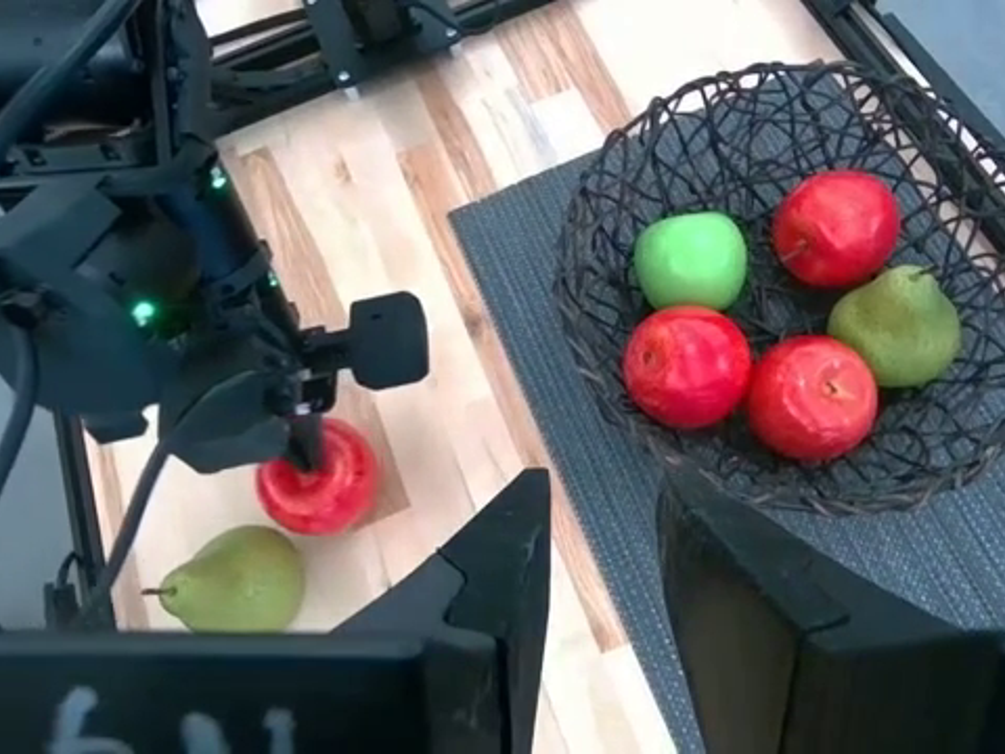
Drag the red apple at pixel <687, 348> horizontally toward the nearest side edge of the frame. Which of its sides is at the front, left or right?
(A) right
(B) left
-> (A) right
With pixel columns counted from the left edge, is the centre column minus the basket at pixel <767, 124>'s column positive or negative?
(A) positive
(B) negative
-> (B) negative
